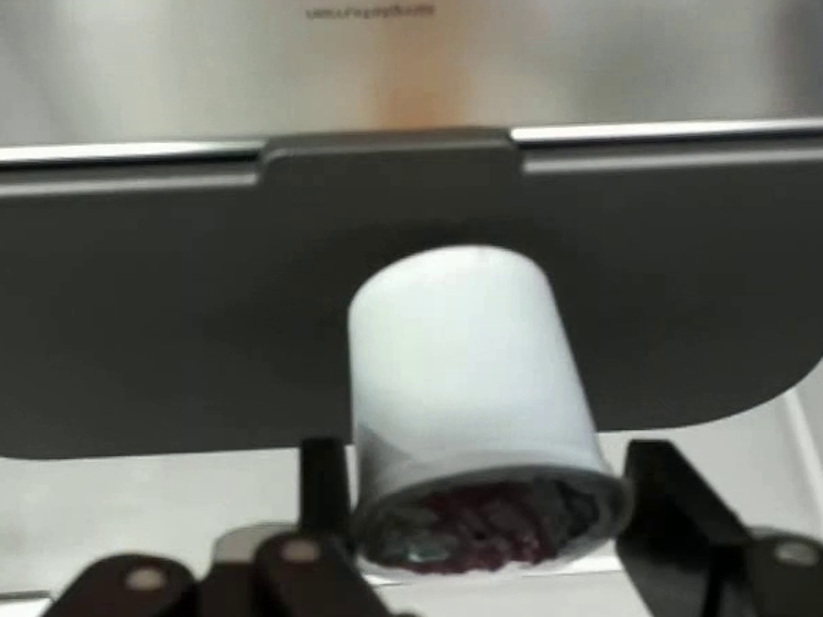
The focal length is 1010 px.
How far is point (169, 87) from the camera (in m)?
0.194
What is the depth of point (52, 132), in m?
0.189
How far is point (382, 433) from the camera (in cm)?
16.0
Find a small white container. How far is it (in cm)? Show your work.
Pixel: (465, 362)
Opposite edges: (487, 246), (491, 571)
Apparent size = √((491 − 487)² + (571 − 246)²) = 325 px
Physical size ≈ 5.6 cm
Distance = focal length × physical size ÷ apparent size = 1010 × 5.6 ÷ 325 = 17.4 cm
